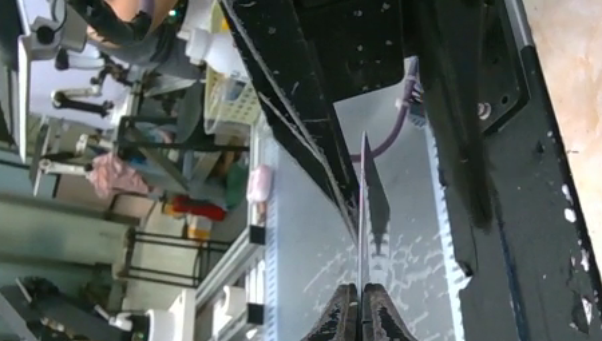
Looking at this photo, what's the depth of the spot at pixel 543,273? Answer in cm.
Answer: 35.5
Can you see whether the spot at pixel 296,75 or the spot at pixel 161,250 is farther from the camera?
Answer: spot at pixel 161,250
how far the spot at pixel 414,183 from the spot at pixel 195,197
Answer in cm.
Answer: 330.5
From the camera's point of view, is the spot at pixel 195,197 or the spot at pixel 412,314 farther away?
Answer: spot at pixel 195,197
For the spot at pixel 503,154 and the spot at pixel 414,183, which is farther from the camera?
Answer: spot at pixel 414,183
